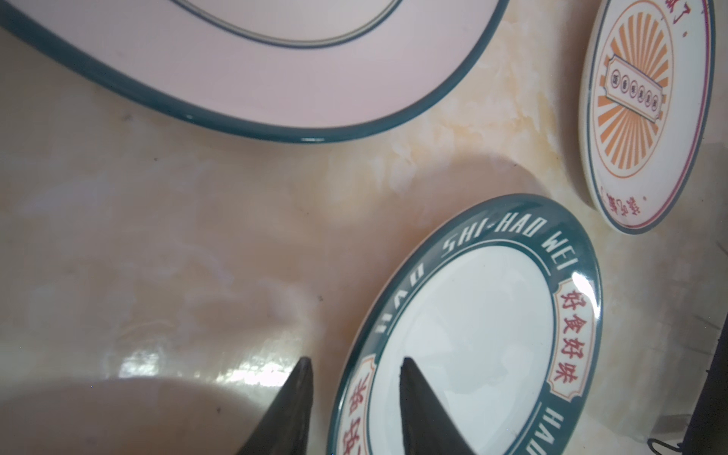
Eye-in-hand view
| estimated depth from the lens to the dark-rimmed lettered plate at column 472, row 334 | 6 in. |
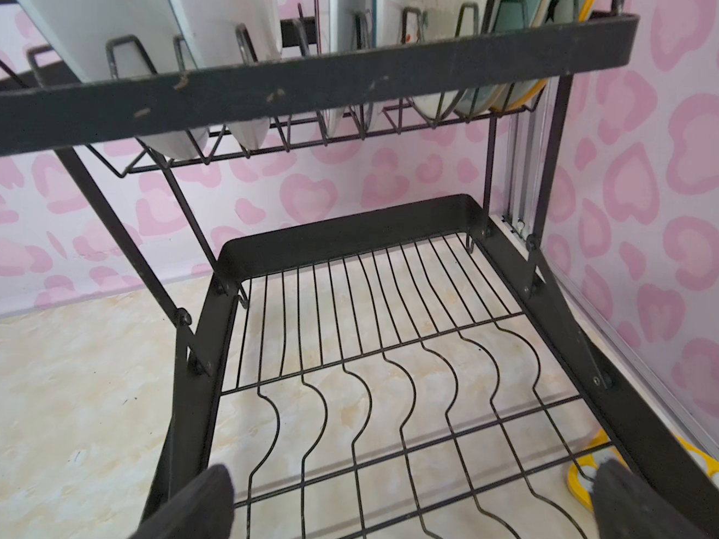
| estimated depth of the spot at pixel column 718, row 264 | 10 in. |
